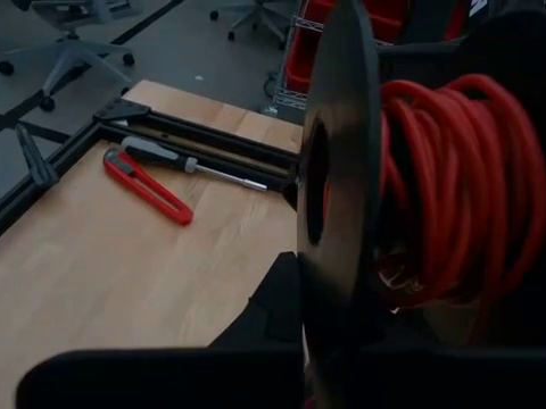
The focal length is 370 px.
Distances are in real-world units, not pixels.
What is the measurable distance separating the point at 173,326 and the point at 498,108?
0.333 metres

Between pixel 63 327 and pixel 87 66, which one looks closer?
pixel 63 327

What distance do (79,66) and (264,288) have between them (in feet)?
7.881

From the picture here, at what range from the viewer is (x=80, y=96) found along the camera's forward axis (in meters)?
1.895

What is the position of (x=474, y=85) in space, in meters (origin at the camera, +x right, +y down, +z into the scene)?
(0.052, -0.031, 0.095)

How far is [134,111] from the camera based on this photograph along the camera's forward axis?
538mm

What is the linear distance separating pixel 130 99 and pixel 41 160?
0.724 feet

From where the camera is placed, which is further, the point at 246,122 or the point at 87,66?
the point at 87,66

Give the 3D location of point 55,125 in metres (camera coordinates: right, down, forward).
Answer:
(-1.015, -0.367, 1.696)

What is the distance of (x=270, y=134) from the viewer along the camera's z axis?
609mm

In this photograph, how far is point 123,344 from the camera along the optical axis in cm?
32.8

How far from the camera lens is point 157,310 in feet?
1.174

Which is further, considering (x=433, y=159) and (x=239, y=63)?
(x=239, y=63)

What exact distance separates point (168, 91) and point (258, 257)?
375 mm

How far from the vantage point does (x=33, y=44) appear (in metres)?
2.116

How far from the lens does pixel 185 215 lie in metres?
0.438

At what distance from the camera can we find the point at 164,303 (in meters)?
0.364

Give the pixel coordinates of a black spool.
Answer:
(357, 145)
